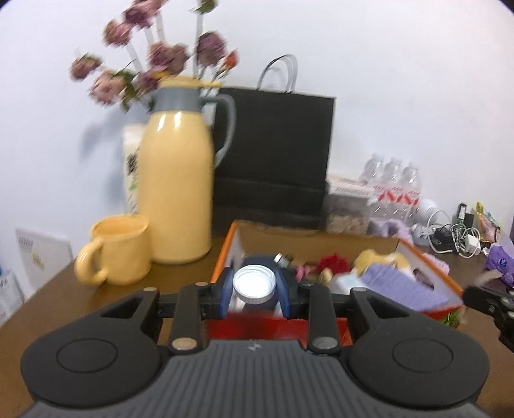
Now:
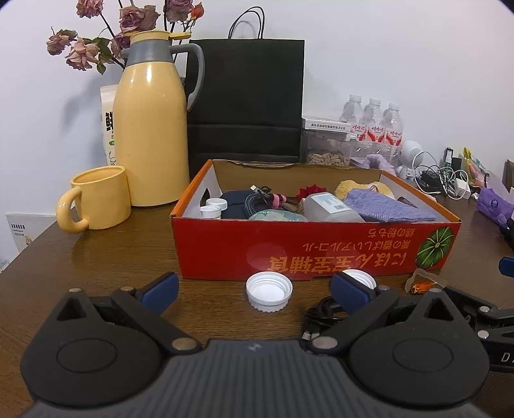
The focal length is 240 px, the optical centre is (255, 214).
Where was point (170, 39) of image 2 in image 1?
[200, 88]
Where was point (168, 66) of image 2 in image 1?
[197, 116]
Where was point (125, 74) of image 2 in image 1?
[152, 120]
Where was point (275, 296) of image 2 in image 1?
hidden
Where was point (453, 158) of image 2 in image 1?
[466, 214]
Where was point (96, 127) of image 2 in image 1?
[115, 162]
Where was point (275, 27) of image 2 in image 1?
[304, 78]
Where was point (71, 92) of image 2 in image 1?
[92, 120]
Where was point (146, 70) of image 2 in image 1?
[174, 119]
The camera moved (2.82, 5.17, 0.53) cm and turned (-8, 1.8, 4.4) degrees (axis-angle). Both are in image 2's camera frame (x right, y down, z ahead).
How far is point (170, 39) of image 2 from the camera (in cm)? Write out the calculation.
Same point in image 1: (200, 88)
Lens distortion: too large to triangulate
Depth ≈ 31.9 cm
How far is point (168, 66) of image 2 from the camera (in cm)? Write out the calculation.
Same point in image 1: (197, 116)
Lens distortion: too large to triangulate
Depth ≈ 33.0 cm
